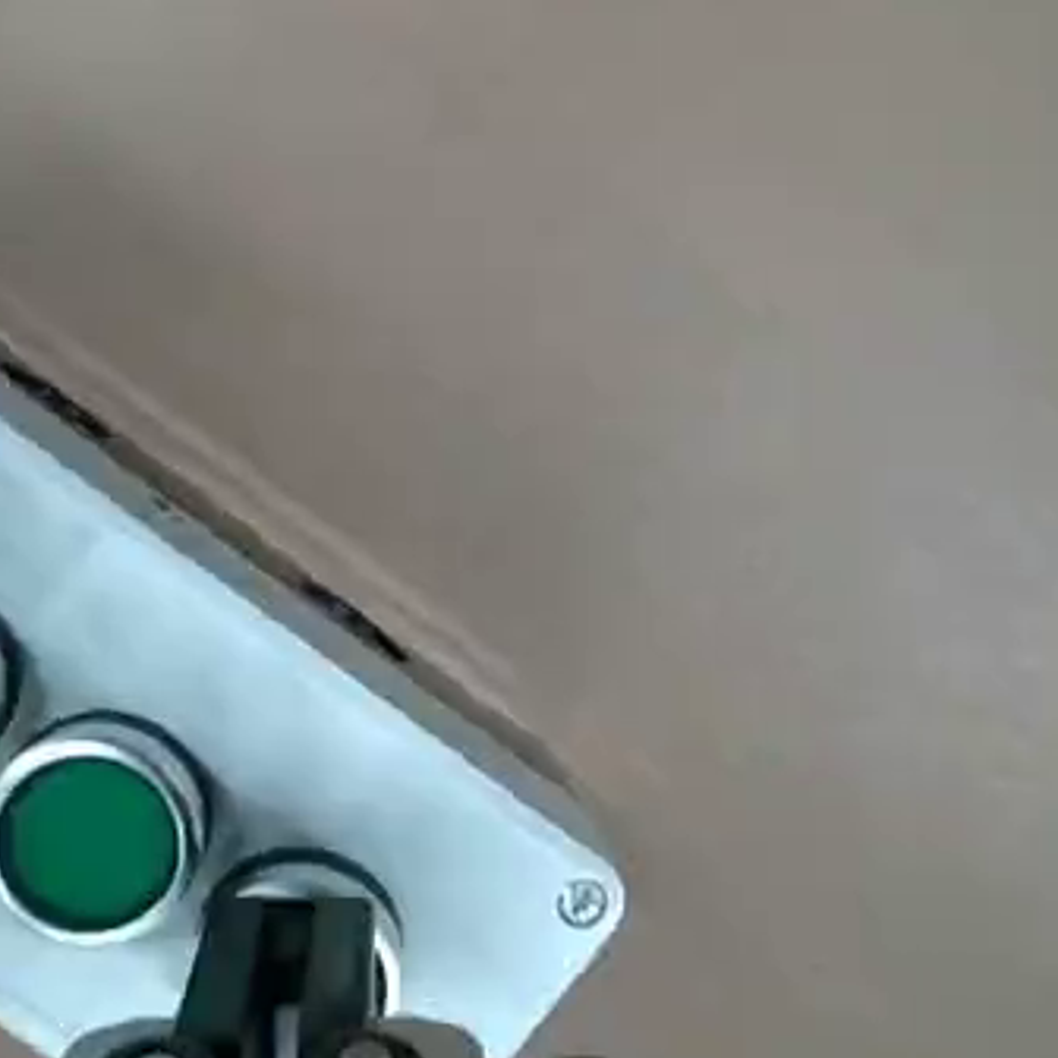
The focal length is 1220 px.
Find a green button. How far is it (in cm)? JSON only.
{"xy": [86, 836], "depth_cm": 15.8}
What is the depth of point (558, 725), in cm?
23.7
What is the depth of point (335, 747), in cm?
16.9
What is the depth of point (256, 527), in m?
0.235
